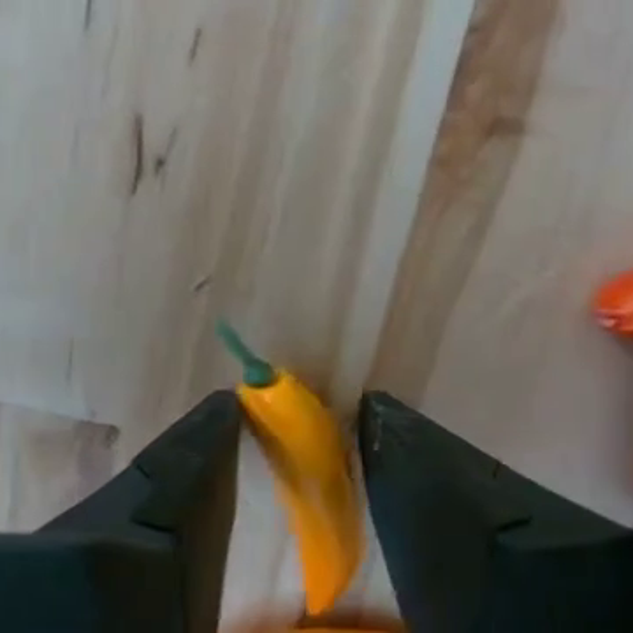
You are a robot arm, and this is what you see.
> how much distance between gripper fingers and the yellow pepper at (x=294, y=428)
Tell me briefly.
From the fingertips, the distance to the yellow pepper at (x=294, y=428) comes to 0.3 inches.
